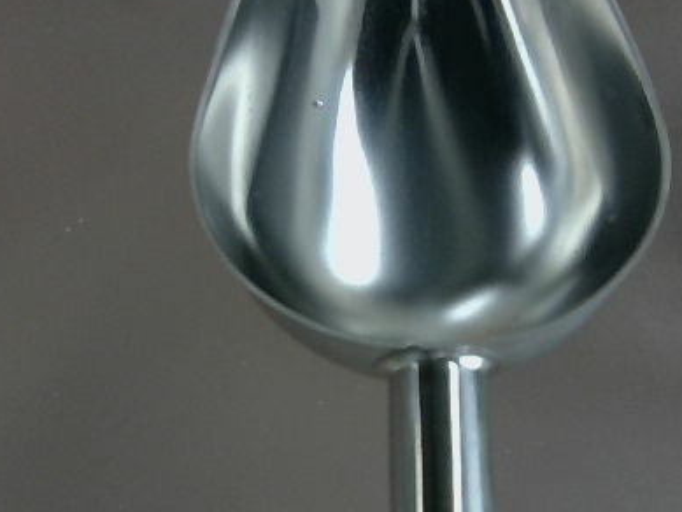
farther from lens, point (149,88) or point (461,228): point (149,88)
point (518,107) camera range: 148mm
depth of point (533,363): 414mm
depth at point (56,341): 426mm
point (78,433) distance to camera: 411mm
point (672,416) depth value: 404mm
